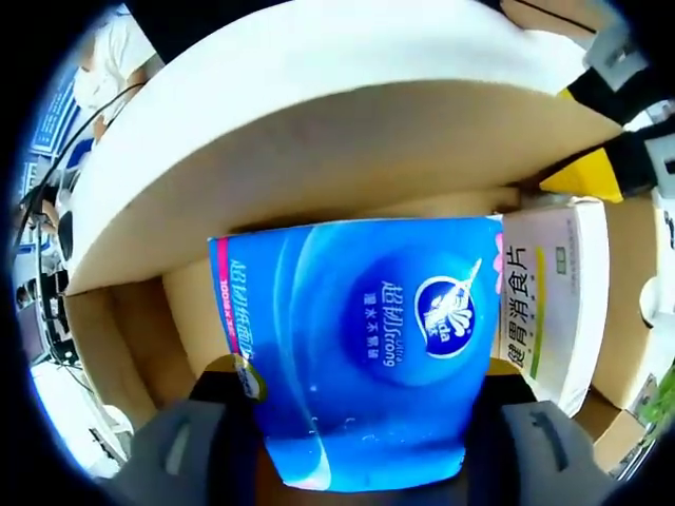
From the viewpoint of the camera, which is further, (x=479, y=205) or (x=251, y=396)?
(x=479, y=205)

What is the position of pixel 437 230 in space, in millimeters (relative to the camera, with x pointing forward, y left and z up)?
(57, -23, 8)

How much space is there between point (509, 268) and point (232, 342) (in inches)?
5.23

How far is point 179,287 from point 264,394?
11.0cm

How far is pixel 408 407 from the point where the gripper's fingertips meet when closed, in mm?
69

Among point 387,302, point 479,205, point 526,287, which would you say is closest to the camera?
point 387,302

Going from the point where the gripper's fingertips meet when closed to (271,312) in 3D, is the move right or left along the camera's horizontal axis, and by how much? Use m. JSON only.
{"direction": "left", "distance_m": 0.035}

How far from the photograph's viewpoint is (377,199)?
9.1 cm

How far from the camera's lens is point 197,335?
0.121 m

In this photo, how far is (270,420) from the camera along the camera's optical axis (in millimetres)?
62

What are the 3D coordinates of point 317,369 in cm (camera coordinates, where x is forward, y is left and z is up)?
(5.9, 1.0, -3.3)

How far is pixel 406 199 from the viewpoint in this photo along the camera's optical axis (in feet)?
0.341

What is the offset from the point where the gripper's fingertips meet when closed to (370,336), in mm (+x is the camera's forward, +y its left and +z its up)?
(-69, 6, 34)

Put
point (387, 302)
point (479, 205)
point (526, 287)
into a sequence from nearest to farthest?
point (387, 302) → point (526, 287) → point (479, 205)

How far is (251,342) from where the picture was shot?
60 mm

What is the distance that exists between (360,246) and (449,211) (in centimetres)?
7.5

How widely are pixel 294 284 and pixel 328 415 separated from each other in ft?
0.152

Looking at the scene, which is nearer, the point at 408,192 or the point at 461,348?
the point at 461,348

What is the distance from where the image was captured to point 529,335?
0.083 metres

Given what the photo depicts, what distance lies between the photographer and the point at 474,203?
10.8 cm

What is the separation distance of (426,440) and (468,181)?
11.0cm

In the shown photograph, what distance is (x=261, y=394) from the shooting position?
61mm

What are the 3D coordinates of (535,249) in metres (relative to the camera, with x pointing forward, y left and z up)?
(0.076, -0.083, 0.004)

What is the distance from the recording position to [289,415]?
0.061 m

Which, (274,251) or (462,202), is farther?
(462,202)

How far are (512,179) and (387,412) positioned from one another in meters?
0.122
